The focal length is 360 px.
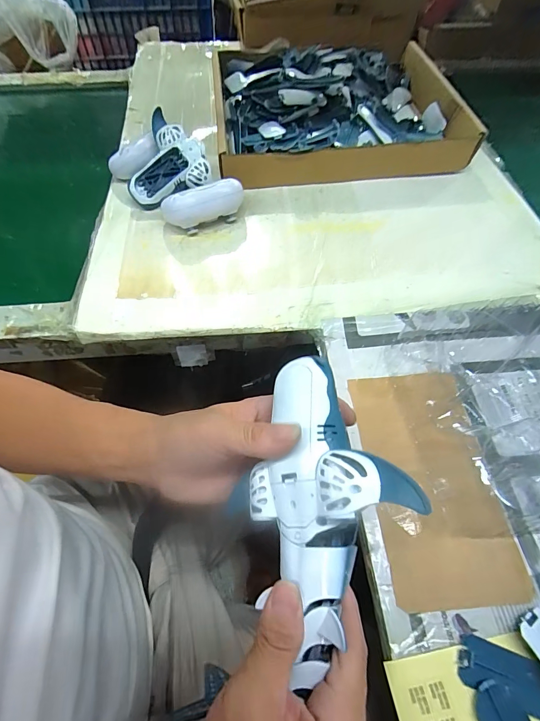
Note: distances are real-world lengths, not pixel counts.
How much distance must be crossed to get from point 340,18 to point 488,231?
0.65 metres

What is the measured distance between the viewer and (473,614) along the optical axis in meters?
0.28

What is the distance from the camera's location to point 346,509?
203 millimetres

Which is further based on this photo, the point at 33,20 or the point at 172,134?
the point at 33,20

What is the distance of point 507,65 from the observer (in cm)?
82.4

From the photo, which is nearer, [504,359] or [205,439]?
[205,439]

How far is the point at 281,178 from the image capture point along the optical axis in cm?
56.5

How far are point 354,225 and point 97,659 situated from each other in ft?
1.79

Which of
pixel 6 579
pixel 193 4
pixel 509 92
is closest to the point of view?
pixel 6 579

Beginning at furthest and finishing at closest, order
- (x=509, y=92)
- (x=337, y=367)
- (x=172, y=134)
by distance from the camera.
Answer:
(x=509, y=92) > (x=172, y=134) > (x=337, y=367)

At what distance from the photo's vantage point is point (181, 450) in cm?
25.5

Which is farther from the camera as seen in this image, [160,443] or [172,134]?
[172,134]

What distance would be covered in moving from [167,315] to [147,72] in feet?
2.11

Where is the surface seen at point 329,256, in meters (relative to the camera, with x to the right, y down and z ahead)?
(0.074, -0.132, 0.484)

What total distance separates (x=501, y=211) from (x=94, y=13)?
1.56 m

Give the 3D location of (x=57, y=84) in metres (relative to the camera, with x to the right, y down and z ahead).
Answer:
(-0.459, -0.584, 0.787)

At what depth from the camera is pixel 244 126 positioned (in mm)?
584

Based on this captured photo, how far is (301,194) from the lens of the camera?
0.57m

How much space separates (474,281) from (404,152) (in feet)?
0.76

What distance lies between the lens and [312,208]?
0.55m

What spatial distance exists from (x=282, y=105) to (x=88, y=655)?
72.2 cm

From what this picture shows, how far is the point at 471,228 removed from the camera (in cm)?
51.8

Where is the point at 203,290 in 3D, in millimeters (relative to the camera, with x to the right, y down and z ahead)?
(-84, -83, 448)
